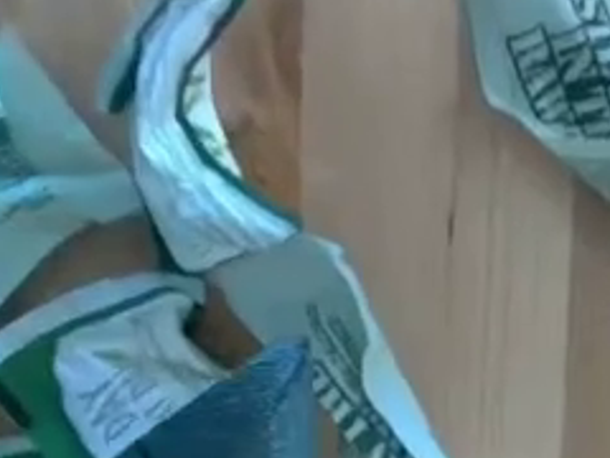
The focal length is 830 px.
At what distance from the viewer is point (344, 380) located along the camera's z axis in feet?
0.427

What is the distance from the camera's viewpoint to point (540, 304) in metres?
0.131

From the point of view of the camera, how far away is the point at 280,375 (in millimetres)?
95

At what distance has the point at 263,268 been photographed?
0.129 metres

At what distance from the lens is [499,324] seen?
132 millimetres

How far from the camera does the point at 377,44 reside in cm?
12.9

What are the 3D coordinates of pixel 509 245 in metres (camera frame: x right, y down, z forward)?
(0.033, 0.003, 0.130)

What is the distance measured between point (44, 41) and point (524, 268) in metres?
0.084

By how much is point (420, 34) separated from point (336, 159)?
0.077 ft

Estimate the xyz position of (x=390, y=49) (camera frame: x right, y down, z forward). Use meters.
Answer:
(0.014, -0.028, 0.129)

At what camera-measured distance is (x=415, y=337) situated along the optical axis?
0.439 feet

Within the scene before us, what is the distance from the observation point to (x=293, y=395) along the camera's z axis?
0.092 metres

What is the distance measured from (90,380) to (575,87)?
0.088 m

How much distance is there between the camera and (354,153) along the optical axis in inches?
5.17

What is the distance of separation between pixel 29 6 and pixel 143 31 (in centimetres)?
2.3

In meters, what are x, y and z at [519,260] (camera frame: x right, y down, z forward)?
(0.035, 0.005, 0.130)

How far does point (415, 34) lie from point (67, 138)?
5.7 cm

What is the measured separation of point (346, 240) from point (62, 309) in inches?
1.80
